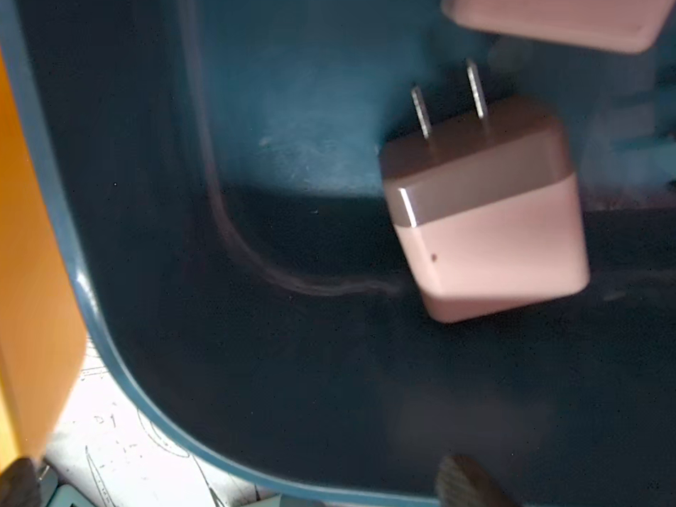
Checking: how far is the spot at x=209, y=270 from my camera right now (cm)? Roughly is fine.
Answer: 15 centimeters
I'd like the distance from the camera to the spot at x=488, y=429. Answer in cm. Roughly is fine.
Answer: 13 centimeters
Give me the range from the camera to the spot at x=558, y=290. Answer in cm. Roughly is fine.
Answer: 14 centimeters
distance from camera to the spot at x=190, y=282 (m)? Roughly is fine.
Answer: 0.13 meters
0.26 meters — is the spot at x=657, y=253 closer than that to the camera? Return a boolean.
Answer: true
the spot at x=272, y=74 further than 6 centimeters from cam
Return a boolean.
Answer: true
